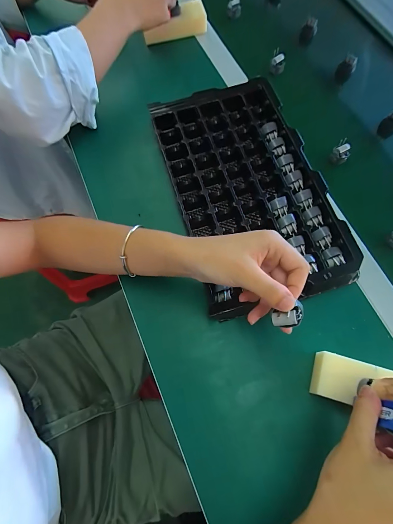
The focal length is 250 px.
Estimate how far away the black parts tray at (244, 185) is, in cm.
36.7
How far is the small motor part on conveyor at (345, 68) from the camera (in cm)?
45.9
